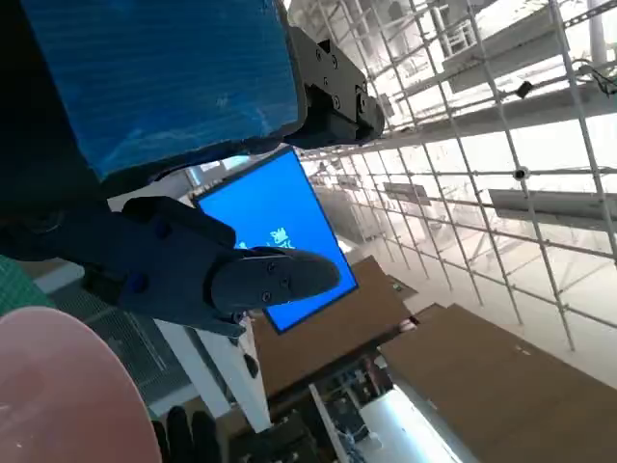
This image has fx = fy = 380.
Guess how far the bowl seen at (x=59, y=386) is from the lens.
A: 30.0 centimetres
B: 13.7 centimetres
A
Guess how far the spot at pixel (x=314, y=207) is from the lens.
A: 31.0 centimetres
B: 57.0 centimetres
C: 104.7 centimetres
C
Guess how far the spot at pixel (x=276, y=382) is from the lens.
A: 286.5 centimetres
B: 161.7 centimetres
A
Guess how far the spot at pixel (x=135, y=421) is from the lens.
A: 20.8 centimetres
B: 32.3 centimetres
B
